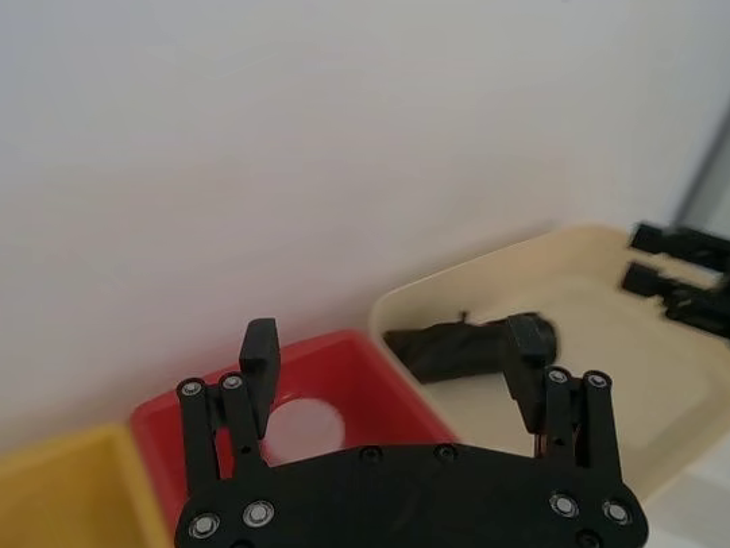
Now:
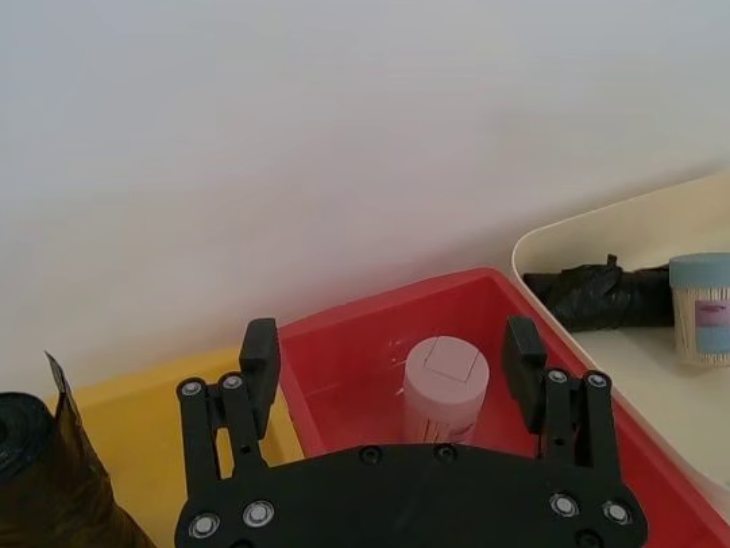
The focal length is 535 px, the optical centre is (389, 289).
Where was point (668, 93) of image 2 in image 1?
[500, 168]
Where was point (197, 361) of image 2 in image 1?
[53, 444]
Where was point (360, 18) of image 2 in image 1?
[210, 113]
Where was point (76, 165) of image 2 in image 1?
out of view
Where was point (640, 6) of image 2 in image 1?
[465, 99]
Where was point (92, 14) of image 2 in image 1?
out of view
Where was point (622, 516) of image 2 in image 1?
on the gripper
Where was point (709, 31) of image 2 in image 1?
[526, 118]
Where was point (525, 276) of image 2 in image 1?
[387, 333]
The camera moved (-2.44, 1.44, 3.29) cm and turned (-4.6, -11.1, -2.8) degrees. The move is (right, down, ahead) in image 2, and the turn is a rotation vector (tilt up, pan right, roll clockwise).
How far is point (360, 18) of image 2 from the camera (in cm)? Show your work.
In image 1: (210, 113)
Lens distortion: small
Corrected for the turn = (210, 113) rotated by (4.6, 11.1, 2.8) degrees = (326, 67)
Shift in y = 67 - 18 = 49 px
Pixels from centre = 67 - 289 = -222 px
Depth = (focal length * move down - pixels from centre * move ahead) / shift = (535 * 1.44 - (-222) * 3.29) / 49 = (770.4 - (-730.38)) / 49 = 1500.78 / 49 = 30.6 cm
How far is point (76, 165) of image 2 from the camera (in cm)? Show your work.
In image 1: out of view, so can't triangulate
Depth ≈ 28.5 cm
